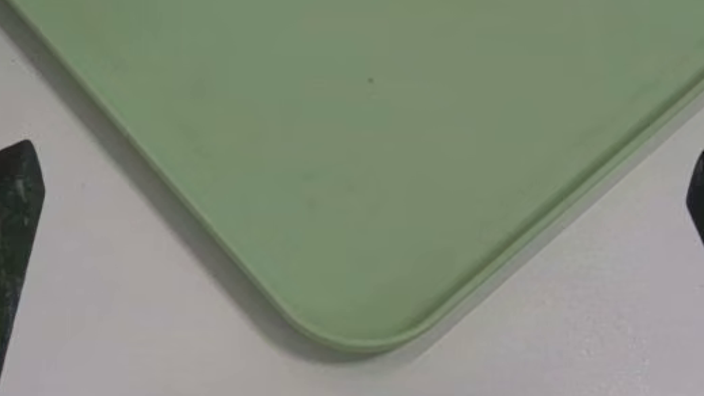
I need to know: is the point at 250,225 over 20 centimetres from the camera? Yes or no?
Yes
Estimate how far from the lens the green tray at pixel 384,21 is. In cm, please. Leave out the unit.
34.9
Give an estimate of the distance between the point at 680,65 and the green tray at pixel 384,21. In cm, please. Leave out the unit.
11.7
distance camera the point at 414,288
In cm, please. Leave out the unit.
29.9
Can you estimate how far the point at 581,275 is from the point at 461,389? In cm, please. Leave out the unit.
6.0
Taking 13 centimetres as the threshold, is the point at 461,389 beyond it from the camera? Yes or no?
Yes
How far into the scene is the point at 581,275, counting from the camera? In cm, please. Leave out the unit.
30.8
